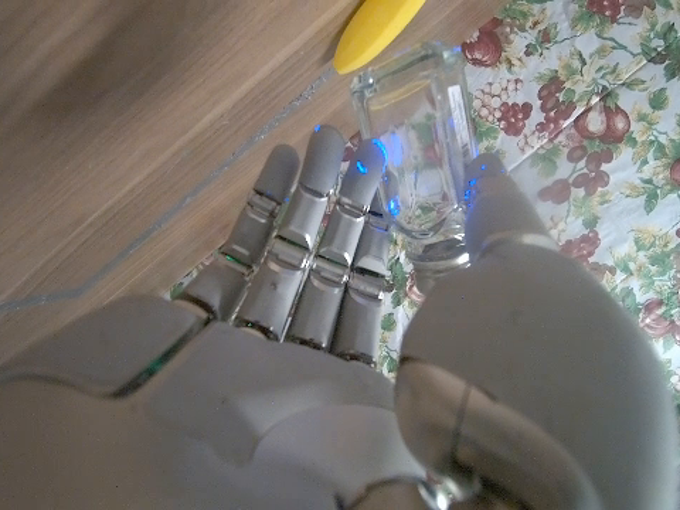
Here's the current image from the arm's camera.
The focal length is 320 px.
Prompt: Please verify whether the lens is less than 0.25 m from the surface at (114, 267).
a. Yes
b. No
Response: b

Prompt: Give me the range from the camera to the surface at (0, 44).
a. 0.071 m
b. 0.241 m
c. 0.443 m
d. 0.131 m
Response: d

